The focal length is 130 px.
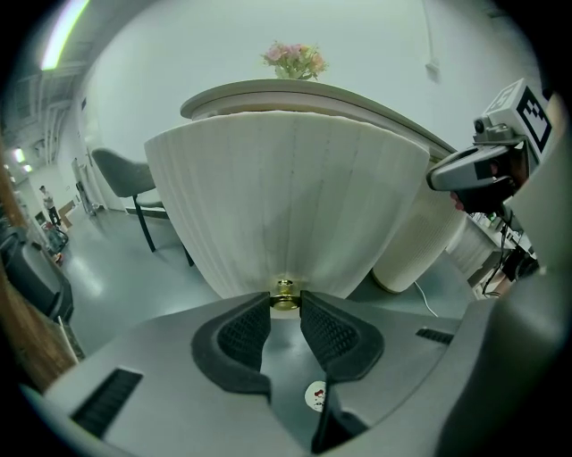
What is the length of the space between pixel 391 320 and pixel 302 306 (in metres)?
0.067

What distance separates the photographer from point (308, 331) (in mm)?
86

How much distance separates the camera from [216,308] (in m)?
0.063

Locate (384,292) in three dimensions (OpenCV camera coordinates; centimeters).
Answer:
(66.1, 44.2, 73.0)

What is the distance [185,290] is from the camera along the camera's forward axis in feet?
2.211

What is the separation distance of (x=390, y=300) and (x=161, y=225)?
2.062 metres

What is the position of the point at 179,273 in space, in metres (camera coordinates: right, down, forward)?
(-0.720, 0.322, 0.753)

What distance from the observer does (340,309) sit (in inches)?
2.54

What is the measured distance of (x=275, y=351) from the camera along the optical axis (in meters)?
0.498

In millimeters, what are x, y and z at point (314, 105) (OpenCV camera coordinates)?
(41, -173, 153)

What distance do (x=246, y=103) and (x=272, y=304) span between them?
9.91 inches

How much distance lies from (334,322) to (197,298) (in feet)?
2.882

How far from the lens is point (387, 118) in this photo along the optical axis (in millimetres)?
160

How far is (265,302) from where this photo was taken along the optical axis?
0.092 metres

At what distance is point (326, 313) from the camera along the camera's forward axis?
0.228ft

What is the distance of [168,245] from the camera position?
920 mm
